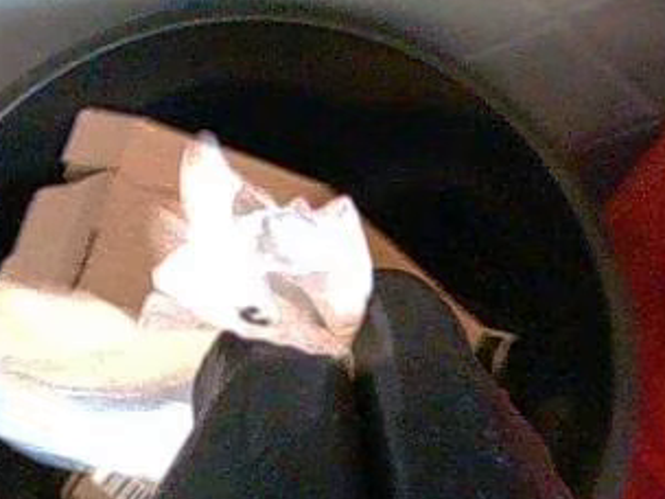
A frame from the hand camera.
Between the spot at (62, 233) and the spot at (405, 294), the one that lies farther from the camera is the spot at (62, 233).
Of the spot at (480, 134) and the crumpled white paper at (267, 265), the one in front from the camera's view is the crumpled white paper at (267, 265).
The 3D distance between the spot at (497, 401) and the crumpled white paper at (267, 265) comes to 0.03 m.
